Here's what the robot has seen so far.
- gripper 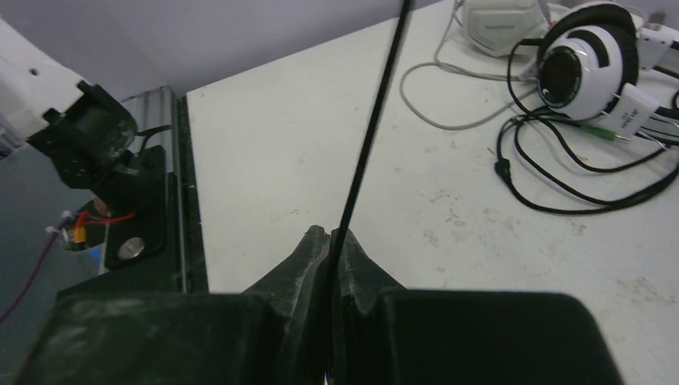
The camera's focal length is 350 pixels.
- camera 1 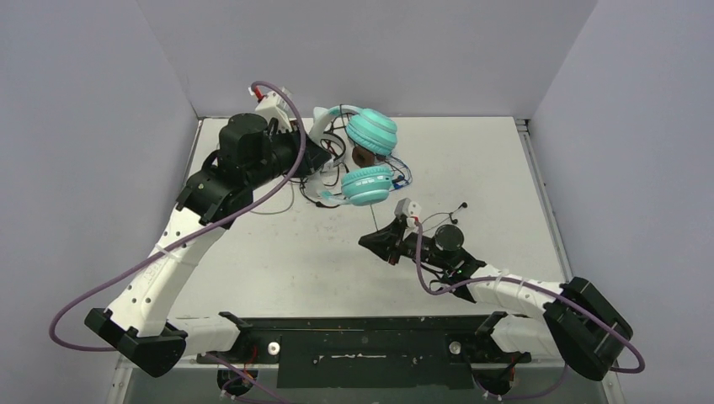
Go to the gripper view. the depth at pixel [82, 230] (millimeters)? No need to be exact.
418 millimetres
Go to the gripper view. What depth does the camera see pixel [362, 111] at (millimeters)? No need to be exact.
498 millimetres
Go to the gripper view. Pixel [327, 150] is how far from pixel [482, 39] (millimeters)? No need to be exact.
287 millimetres
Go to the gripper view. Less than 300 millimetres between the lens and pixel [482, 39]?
no
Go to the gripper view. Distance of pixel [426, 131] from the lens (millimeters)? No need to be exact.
448 millimetres
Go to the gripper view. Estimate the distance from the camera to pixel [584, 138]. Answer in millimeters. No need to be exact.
391 millimetres
